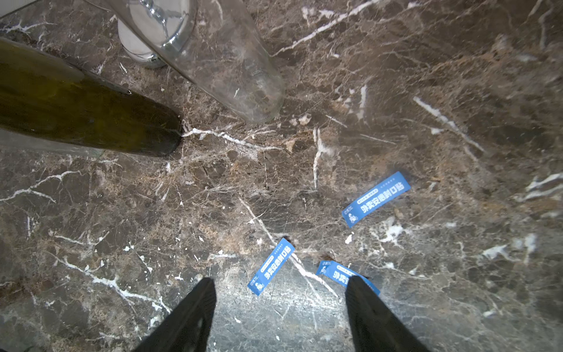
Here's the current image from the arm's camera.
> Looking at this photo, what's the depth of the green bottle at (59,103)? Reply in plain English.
Around 17.3 cm.
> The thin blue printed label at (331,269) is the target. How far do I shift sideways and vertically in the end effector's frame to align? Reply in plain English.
Shift 5.9 cm right and 11.1 cm down.
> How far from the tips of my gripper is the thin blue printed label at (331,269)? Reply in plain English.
16.1 cm away.
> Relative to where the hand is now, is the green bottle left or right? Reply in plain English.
It's left for the green bottle.
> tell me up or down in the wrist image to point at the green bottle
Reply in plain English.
Up, toward the green bottle.
